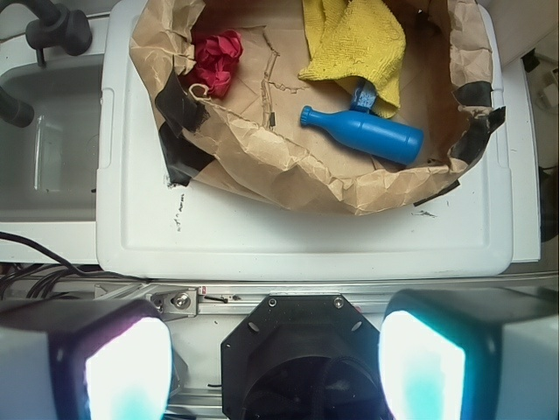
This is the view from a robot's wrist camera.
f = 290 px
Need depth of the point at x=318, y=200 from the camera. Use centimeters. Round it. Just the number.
17
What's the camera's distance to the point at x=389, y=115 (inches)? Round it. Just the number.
10
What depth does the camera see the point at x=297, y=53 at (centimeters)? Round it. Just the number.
28
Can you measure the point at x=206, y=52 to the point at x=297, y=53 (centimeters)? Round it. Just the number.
9
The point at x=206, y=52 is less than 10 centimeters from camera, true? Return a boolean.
False
